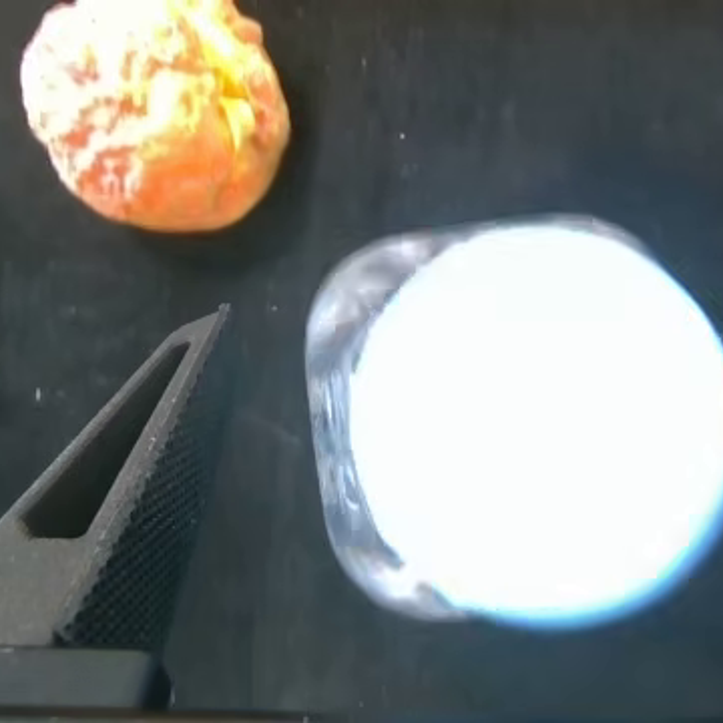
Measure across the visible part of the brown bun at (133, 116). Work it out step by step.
True span ≈ 7.5 cm
Opposite edges: (27, 116), (288, 116)
Span in the image = 288 - 27 = 261 px
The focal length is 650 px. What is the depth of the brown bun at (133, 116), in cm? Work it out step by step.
Depth = focal length × true span / span in the image = 650 × 7.5 / 261 = 18.7 cm
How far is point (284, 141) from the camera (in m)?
0.22
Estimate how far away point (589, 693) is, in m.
0.21
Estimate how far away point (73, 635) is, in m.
0.07
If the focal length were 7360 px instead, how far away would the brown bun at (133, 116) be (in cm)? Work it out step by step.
Depth = focal length × true span / span in the image = 7360 × 7.5 / 261 = 211.5 cm
